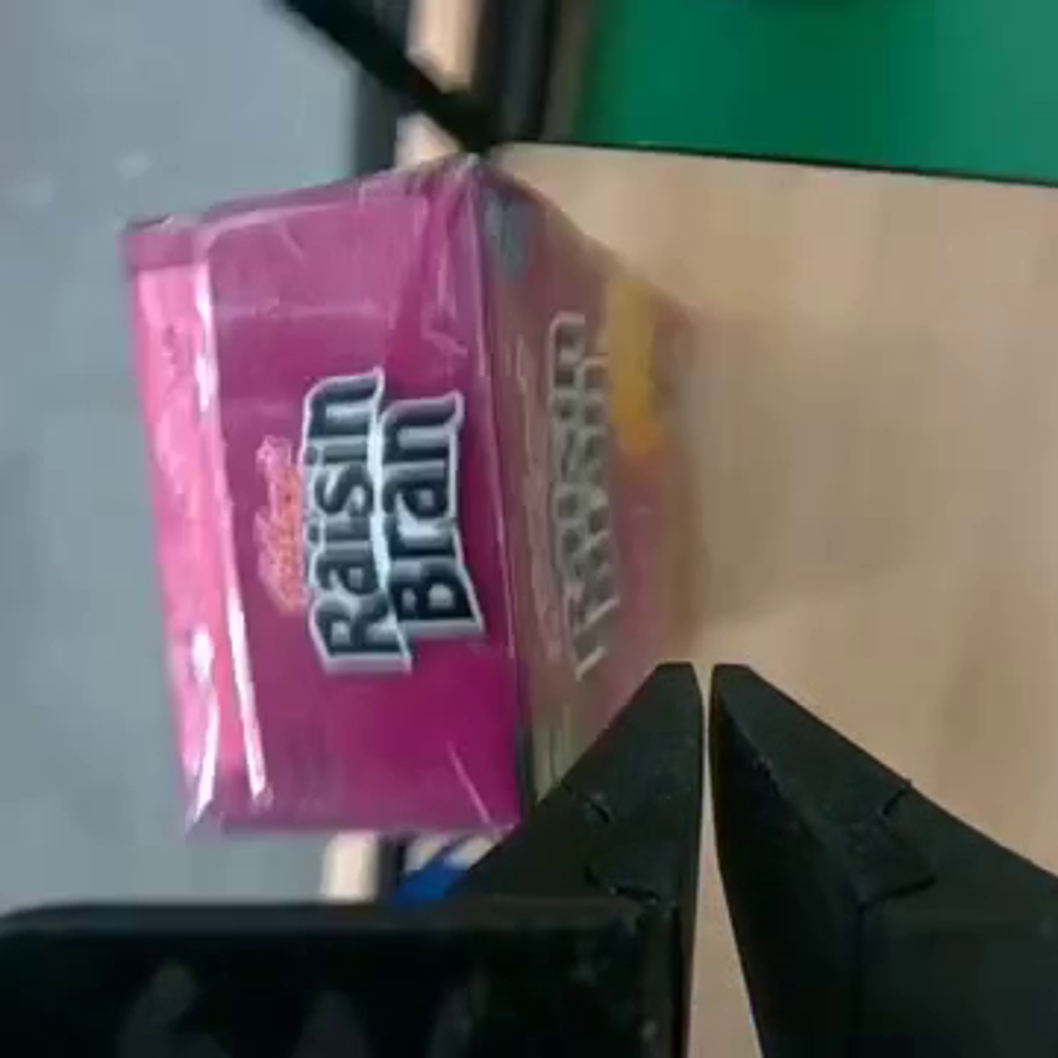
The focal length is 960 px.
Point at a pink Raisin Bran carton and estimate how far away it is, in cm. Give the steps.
Location: (409, 351)
Endpoints: (390, 173), (459, 828)
Apparent size = sqrt((459 - 390)^2 + (828 - 173)^2) = 659 px
Real size: about 6.8 cm
Distance = focal length * real size / apparent size = 960 * 6.8 / 659 = 9.9 cm
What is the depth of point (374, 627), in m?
0.098
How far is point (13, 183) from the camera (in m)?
1.252
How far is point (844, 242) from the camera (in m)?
0.199
